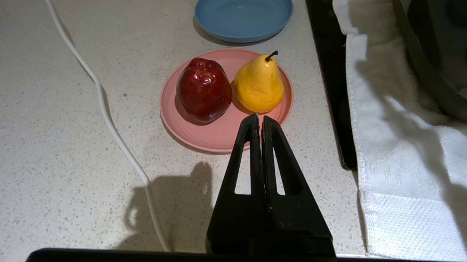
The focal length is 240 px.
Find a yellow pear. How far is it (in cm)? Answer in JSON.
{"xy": [258, 85], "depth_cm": 29.8}
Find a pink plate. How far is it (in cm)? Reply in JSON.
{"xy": [204, 134], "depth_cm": 33.1}
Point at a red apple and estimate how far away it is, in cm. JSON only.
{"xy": [204, 89], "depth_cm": 28.3}
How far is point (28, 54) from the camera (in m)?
0.450
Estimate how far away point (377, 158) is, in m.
0.297
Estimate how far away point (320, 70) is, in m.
0.401
